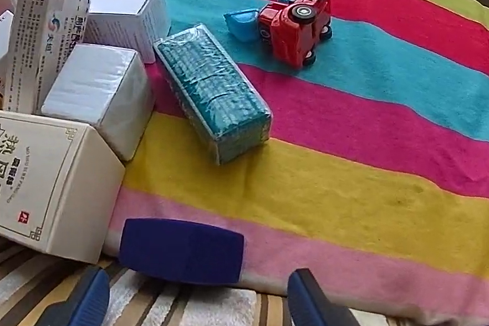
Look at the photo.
> Tell me the distance from the camera to the red toy car.
1) 61.6 centimetres
2) 31.1 centimetres
3) 15.7 centimetres
3
> Would you mind estimating how wide the dark blue block near (177, 251) is?
1) 2.4 centimetres
2) 1.3 centimetres
1
> how long is the dark blue block near (177, 251) actually, not in the image
1) 7.4 centimetres
2) 4.8 centimetres
2
